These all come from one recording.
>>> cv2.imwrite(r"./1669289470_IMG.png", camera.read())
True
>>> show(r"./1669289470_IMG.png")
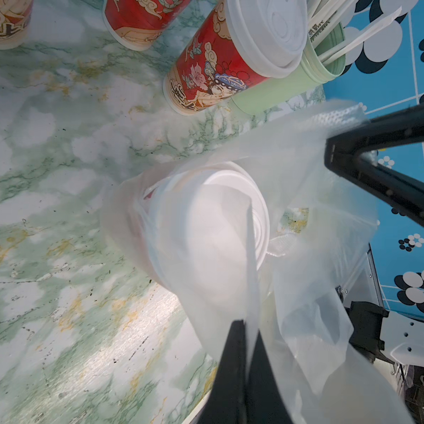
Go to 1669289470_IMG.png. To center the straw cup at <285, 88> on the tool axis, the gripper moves 7 cm to the right and 7 cm up.
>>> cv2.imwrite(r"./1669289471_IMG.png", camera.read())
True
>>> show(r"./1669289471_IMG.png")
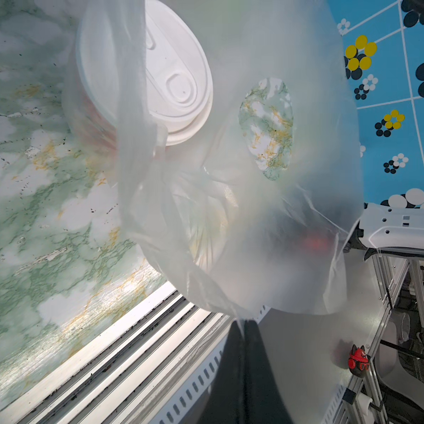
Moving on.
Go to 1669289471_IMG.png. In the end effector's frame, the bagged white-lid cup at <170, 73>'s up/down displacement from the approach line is 9 cm up.
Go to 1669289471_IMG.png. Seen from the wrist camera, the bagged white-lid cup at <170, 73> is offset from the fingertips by 5 cm to the left.
